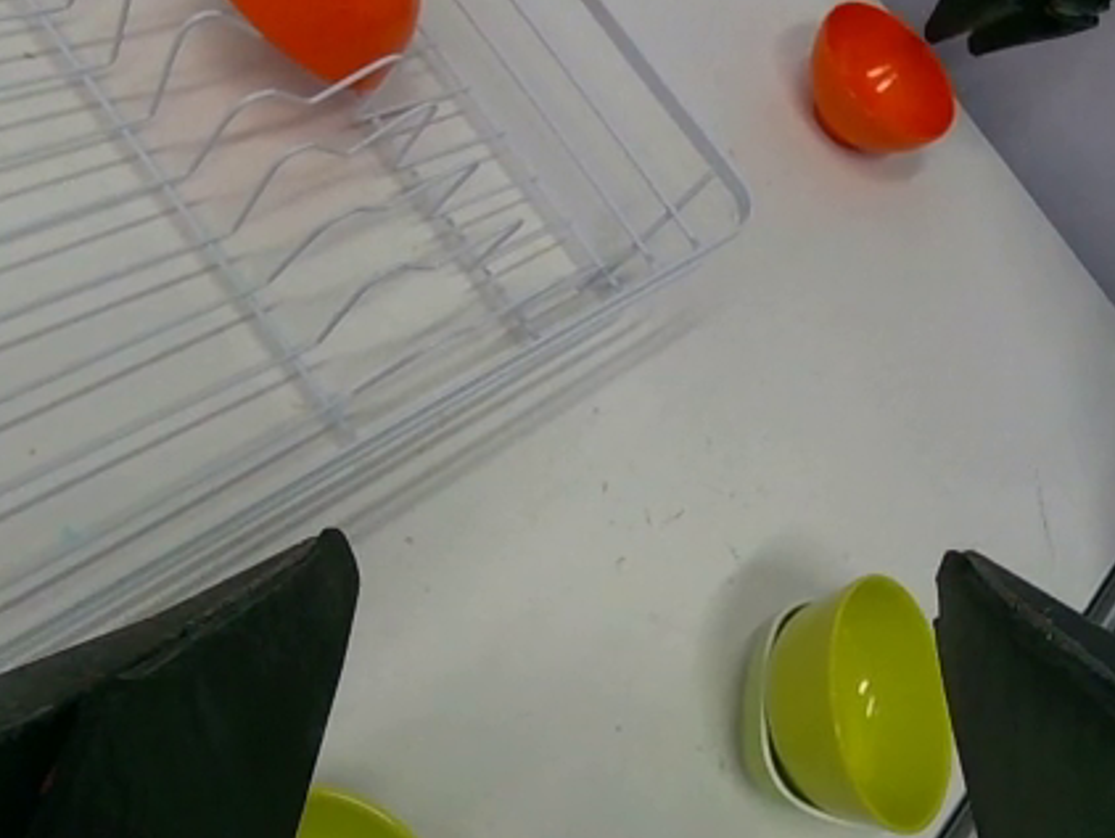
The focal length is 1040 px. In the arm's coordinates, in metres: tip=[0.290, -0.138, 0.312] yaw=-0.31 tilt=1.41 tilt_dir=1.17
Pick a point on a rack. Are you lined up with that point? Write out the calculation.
Rack: at (173, 286)
Going straight down, the gripper lands at: (274, 833)
Error right in the image ≈ -0.085 m
Error up in the image ≈ 0.213 m
Image right, in the arm's axes = (cos(yaw), sin(yaw)) = (cos(-0.31), sin(-0.31)) = (0.952, -0.305)
Image up, in the arm's axes = (-sin(yaw), cos(yaw)) = (0.305, 0.952)
Move = error right × image right + error up × image up = -0.085 × (0.952, -0.305) + 0.213 × (0.305, 0.952) = (-0.016, 0.229) m
Goal = tip + move = (0.290, -0.138) + (-0.016, 0.229) = (0.274, 0.091) m
Distance to move = √((-0.016)² + 0.229²) = 0.230 m
Lined up (within 0.02 m)? 0.230 ≥ 0.02, so no
